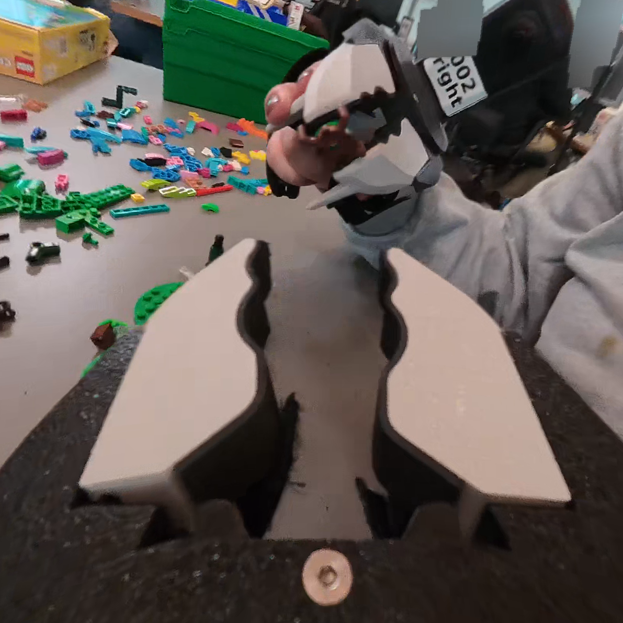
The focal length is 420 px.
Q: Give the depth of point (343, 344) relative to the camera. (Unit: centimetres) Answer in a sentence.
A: The camera is separated from point (343, 344) by 28.9 centimetres.
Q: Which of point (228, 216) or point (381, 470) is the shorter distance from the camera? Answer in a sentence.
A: In the depth comparison of point (228, 216) and point (381, 470), the closer one is point (381, 470).
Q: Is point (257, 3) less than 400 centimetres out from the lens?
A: yes
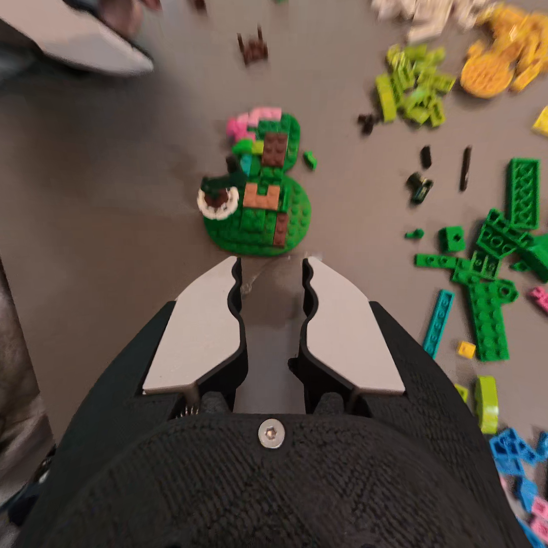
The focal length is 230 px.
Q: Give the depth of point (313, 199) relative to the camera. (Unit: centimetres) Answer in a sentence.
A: The camera is separated from point (313, 199) by 16.9 centimetres.
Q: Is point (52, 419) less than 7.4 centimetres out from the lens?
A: no
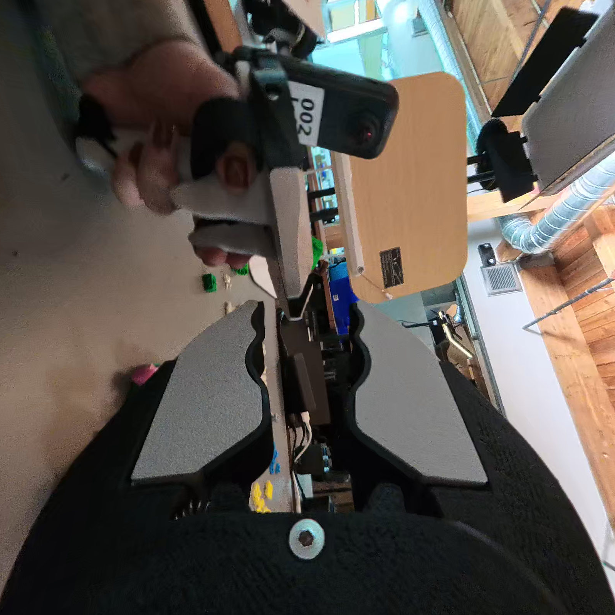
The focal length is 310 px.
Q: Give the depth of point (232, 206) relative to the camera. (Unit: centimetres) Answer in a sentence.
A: The camera is separated from point (232, 206) by 14.4 centimetres.
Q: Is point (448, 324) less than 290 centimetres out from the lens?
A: yes
